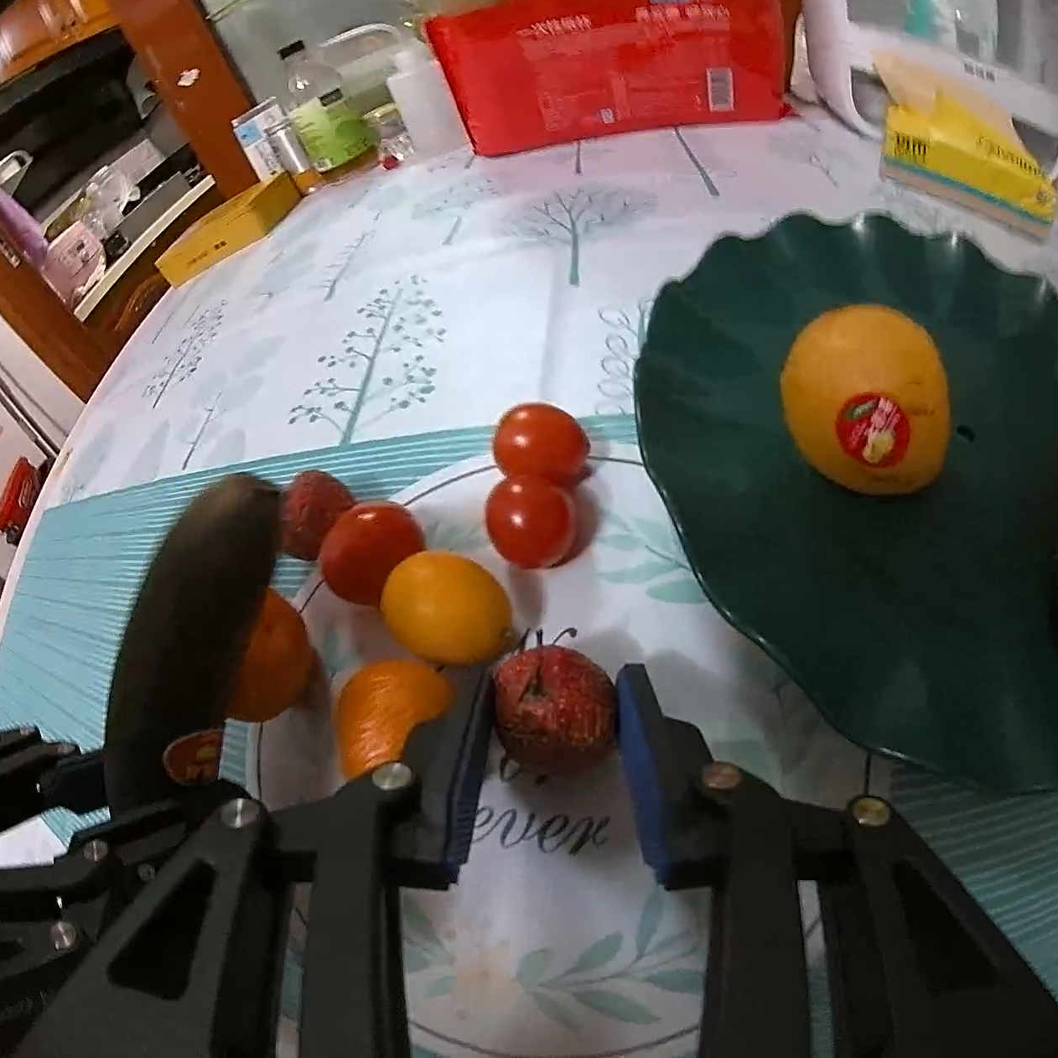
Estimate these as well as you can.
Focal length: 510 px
Suppose someone rolled the small red fruit located at 556,711 directly at the banana. Would it head toward the left or right of the photo?
Left.
If the two were slid sideways, each keeping its distance from the camera, until they overlapped in the picture, which of the banana or the larger tomato located at 371,550 would be partly hidden?
The larger tomato.
Were the photo reflected across its vertical midline, where would the banana end up, right or left?
Right.
If the robot grabbed the larger tomato located at 371,550 when it meant to grab the small red fruit located at 556,711, did it err to the right or left?
Left.
